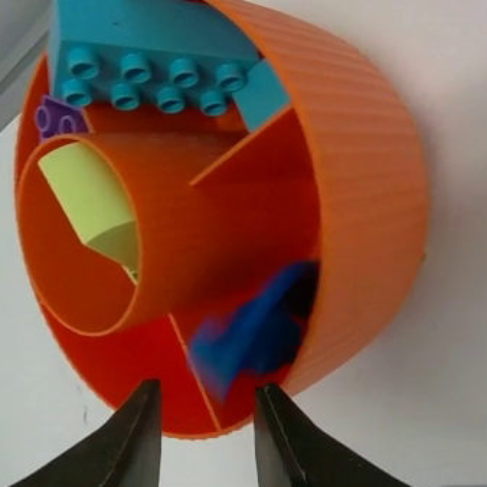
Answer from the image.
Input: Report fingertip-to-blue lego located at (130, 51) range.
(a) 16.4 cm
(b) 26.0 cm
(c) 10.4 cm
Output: c
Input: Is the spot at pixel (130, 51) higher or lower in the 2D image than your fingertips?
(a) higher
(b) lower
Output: a
